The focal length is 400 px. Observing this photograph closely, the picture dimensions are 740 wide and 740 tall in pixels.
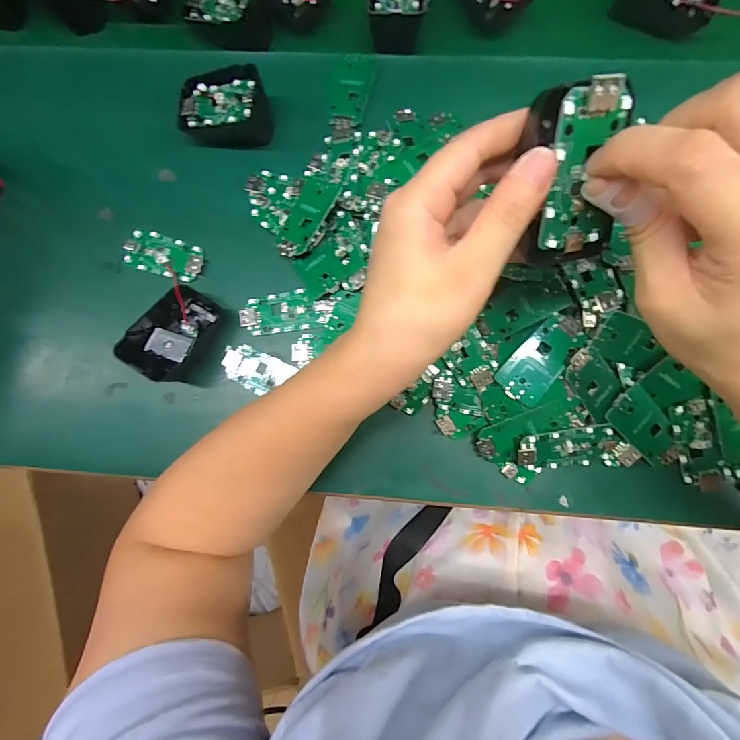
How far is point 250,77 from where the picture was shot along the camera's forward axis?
0.957 ft

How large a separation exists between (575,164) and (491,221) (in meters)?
0.05

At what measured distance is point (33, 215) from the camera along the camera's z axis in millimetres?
330

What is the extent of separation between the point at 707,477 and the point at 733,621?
0.19 meters

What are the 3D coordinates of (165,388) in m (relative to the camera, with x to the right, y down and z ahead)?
(-0.156, 0.014, 0.308)

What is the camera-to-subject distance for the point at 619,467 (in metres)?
0.28

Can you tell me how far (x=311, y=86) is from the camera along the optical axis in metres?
0.32

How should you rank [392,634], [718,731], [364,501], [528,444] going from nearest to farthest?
1. [718,731]
2. [392,634]
3. [528,444]
4. [364,501]

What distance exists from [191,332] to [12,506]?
597 millimetres

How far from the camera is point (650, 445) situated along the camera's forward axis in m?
0.28

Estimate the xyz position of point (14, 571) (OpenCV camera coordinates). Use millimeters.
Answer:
(-581, 330, 659)

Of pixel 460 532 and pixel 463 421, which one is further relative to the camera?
pixel 460 532

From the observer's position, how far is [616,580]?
304mm

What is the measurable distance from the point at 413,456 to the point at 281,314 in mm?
147

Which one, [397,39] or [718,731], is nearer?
[718,731]

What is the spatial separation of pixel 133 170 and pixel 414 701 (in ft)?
1.31

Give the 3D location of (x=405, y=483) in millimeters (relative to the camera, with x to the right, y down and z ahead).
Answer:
(26, 84, 297)

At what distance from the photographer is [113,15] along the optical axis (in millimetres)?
345

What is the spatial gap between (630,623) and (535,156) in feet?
1.03

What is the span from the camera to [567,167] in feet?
0.54

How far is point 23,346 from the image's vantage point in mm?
327

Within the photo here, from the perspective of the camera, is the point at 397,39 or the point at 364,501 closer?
the point at 397,39

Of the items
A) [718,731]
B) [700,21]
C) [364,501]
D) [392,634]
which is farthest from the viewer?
[364,501]
